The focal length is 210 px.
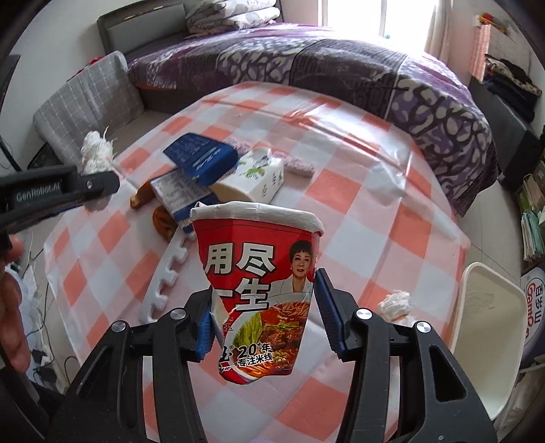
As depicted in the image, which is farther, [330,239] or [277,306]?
[330,239]

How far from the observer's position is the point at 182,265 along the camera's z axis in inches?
8.38

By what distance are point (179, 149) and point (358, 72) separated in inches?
16.53

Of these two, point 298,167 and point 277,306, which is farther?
point 298,167

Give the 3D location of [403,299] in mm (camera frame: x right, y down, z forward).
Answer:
(116, 68, 151)

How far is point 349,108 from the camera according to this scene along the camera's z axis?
37.4 cm

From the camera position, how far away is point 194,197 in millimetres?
230

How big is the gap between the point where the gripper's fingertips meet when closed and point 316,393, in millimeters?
121

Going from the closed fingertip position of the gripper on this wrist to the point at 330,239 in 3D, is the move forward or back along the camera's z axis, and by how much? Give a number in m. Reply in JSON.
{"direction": "forward", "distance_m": 0.091}

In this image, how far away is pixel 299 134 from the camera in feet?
1.019

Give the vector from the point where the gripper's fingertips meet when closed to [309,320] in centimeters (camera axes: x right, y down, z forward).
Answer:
(3.2, 5.4, 4.8)

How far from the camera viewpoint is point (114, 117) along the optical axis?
2.970 feet

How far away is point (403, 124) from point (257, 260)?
0.465m

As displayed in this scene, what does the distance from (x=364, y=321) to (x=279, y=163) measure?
0.213 m

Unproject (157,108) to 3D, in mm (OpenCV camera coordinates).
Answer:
(-693, -689, 988)

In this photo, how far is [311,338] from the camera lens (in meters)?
0.168

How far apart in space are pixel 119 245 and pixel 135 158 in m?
0.190

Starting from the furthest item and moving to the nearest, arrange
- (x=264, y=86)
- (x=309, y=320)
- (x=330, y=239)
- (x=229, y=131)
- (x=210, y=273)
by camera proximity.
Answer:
(x=264, y=86), (x=229, y=131), (x=330, y=239), (x=309, y=320), (x=210, y=273)

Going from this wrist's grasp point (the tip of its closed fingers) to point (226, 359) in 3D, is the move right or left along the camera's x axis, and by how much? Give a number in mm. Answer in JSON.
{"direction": "left", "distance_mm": 21}

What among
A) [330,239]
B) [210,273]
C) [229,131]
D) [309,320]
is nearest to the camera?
[210,273]

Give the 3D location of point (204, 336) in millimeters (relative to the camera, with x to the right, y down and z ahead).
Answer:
(-27, 45, 71)

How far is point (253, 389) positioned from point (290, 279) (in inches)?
5.46

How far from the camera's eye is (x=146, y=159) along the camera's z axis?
0.321 m

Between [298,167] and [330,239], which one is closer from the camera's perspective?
[330,239]

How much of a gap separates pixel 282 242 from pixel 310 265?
1.8cm

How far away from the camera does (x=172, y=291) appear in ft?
0.644

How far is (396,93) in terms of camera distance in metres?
0.337
